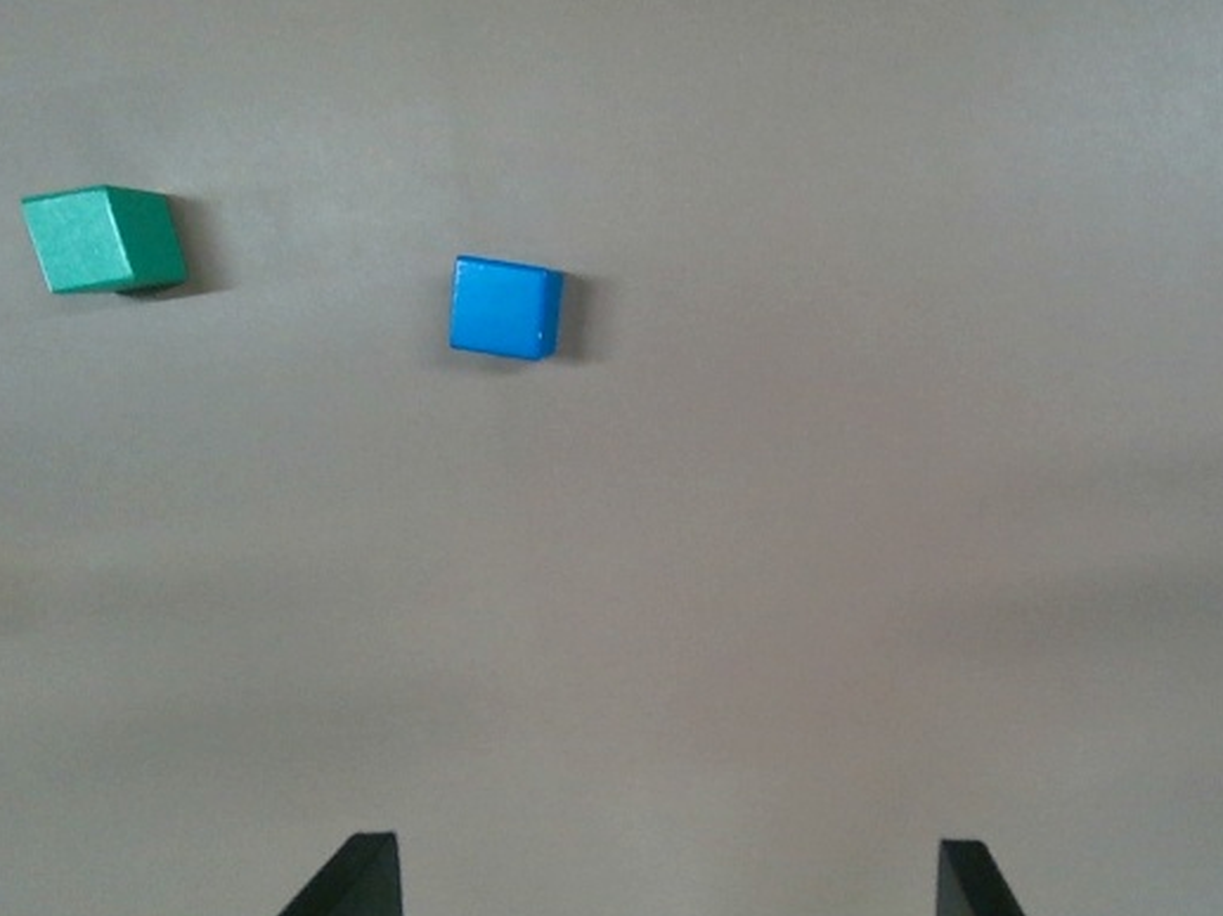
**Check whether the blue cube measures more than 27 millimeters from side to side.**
yep

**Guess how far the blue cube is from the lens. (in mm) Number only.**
491

